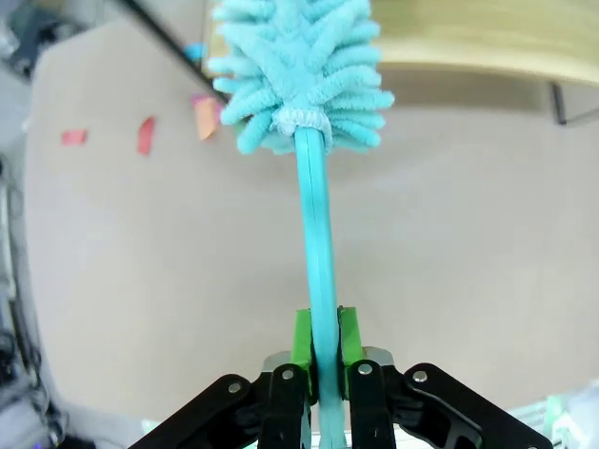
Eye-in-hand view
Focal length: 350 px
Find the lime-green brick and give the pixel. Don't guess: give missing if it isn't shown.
missing
